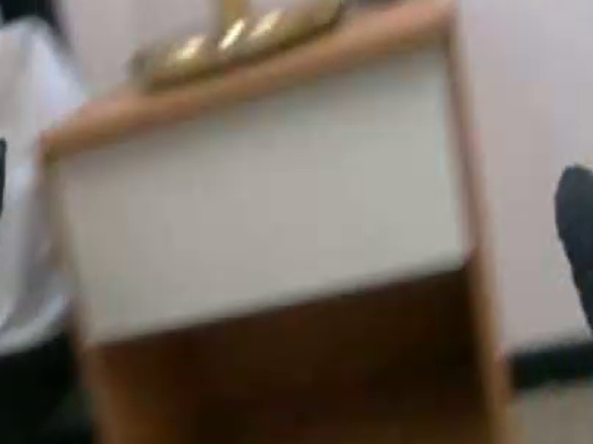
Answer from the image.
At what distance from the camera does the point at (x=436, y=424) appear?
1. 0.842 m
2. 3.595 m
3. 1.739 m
1.

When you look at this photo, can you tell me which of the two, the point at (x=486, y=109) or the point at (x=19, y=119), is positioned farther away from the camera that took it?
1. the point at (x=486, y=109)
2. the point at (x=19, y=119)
1.

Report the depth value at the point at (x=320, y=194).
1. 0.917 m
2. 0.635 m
2.

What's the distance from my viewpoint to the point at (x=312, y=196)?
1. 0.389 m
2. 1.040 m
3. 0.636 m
3.

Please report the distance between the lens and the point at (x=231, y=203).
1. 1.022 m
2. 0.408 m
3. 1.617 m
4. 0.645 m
4.

